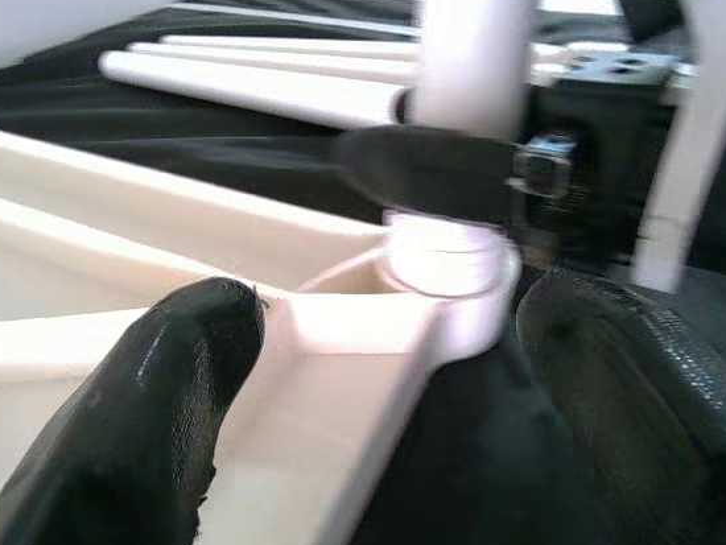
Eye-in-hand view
Camera-to-point at x=420, y=376 range? Answer in a sentence.
=> The depth is 0.193 m.
The point at x=409, y=428 vs the point at x=38, y=218: is the first one farther from the camera?
=> no
Where along the depth axis is the point at x=371, y=370, counting from the camera? Tell me briefly.
=> Close to 0.181 m.
Which of the point at x=232, y=227 or the point at x=655, y=506 is the shorter distance from the camera? Tell me briefly.
=> Closer: the point at x=655, y=506
Estimate the real-world distance between the point at x=232, y=227 and the point at x=449, y=471. Tell me briefly.
=> Close to 0.135 m.
What depth would a depth sensor at the camera report for the point at x=449, y=471? Answer in a sentence.
=> The depth is 0.175 m.
